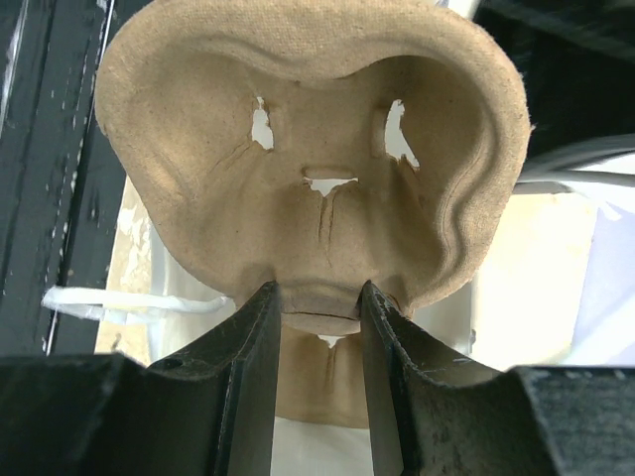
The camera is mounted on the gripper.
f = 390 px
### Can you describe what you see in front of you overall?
Two dark gripper fingers reach in from the bottom of the view and close on a brown, curved piece with slots in it. Behind it are pale, whitish items, with a dark surface marked by light specks on the left and a blurry black shape at the upper right.

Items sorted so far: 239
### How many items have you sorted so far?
I have sorted 239 items so far.

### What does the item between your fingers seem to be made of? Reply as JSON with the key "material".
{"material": "moulded paper pulp"}

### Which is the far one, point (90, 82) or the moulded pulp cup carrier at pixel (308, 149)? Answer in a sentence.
Out of point (90, 82) and the moulded pulp cup carrier at pixel (308, 149), the one further from the camera is point (90, 82).

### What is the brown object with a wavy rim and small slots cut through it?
It looks like a moulded pulp cup carrier.

